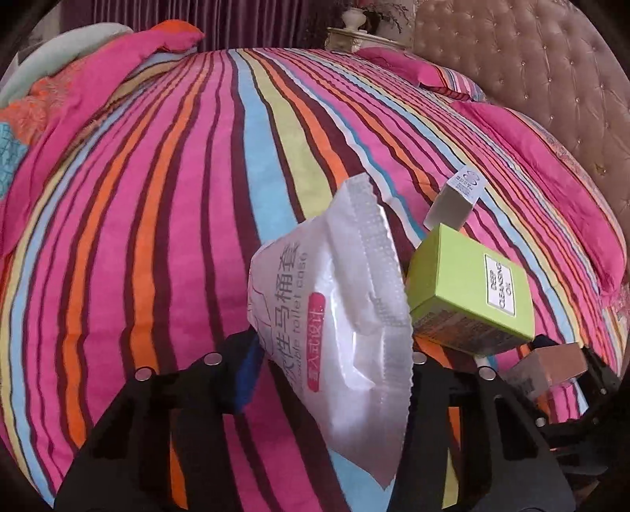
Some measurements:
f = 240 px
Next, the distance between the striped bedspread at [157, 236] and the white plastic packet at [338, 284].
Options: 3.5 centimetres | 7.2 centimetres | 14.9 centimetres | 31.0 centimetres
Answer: 14.9 centimetres
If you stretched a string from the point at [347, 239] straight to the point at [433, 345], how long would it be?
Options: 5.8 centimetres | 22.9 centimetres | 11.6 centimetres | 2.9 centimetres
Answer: 11.6 centimetres
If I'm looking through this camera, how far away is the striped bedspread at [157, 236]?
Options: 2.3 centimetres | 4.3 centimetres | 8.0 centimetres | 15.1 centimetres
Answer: 15.1 centimetres
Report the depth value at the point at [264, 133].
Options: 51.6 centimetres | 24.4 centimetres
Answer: 24.4 centimetres
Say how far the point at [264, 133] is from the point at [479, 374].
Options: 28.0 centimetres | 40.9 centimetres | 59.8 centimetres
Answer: 28.0 centimetres
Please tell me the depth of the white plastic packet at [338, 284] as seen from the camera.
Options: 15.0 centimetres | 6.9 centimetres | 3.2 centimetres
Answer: 6.9 centimetres
